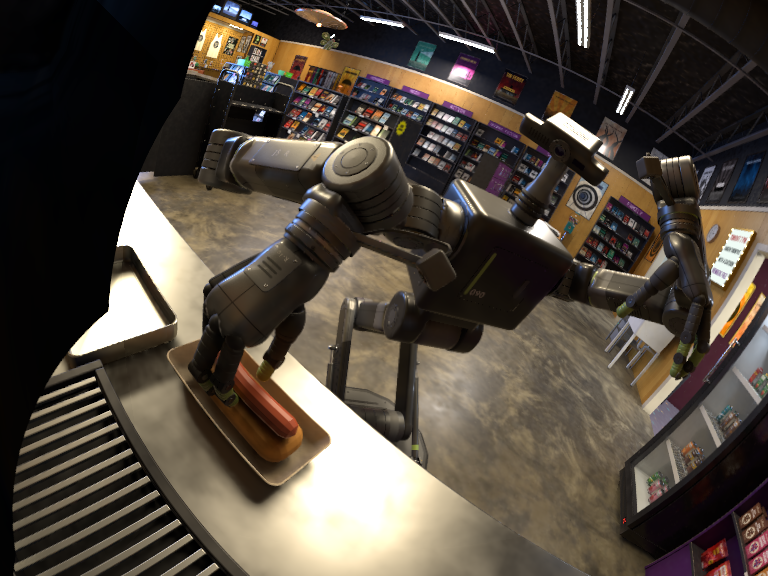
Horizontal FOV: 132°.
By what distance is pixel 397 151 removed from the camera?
499.9 centimetres

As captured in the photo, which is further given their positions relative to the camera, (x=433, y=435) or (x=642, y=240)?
(x=642, y=240)

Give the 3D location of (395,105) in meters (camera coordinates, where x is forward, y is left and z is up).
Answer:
(7.780, -0.299, 4.741)

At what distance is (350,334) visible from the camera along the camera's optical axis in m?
1.11

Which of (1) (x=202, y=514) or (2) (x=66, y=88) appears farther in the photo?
(1) (x=202, y=514)

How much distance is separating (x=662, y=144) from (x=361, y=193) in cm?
803.2

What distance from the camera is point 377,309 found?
98.1 cm

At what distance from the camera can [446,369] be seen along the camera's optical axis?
2.06 meters

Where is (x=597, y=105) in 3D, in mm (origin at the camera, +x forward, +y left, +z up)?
(5401, -4599, 3931)

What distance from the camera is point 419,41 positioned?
701.9cm

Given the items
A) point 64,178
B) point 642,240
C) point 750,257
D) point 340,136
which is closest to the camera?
point 64,178

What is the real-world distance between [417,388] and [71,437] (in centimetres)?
109.4

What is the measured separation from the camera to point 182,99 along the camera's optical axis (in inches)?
93.21

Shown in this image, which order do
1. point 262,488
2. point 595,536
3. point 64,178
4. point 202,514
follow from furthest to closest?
point 595,536, point 262,488, point 202,514, point 64,178

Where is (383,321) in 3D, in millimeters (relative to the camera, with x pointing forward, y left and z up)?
(930, 1, -94)

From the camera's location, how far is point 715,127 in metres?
3.15

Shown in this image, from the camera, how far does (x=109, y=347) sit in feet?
0.89

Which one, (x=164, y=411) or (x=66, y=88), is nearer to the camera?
(x=66, y=88)

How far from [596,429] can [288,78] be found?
7.33 metres

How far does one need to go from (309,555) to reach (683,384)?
5176 millimetres

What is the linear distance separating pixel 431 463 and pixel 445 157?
23.965 feet

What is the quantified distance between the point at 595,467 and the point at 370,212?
2.42 meters

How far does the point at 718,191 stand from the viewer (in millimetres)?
3063
